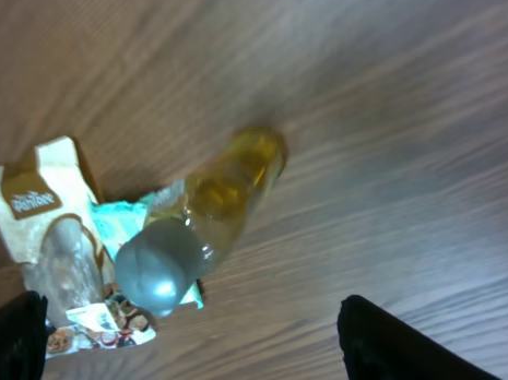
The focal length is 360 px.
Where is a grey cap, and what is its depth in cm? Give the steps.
Location: (160, 256)
Edge pixels: (127, 298), (192, 233)
Span in the image = sqrt((192 - 127)**2 + (298 - 233)**2) = 92 px
Physical span ~ 3.4 cm
Depth = focal length * physical span / span in the image = 360 * 3.4 / 92 = 13.3 cm
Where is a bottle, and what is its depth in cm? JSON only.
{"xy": [201, 209], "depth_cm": 15.0}
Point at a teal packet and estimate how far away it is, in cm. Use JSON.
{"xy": [119, 216], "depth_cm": 29.9}
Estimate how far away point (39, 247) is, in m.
0.374
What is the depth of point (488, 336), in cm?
25.1
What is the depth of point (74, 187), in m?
0.337
